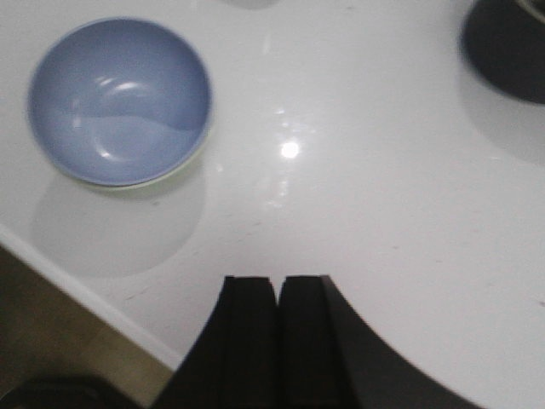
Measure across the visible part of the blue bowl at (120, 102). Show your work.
True span ≈ 13.3 cm
Edge pixels: (29, 102), (210, 102)
Span in pixels = 210 - 29 = 181 px
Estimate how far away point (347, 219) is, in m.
0.364
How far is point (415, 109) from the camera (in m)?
0.422
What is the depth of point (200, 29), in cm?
45.6
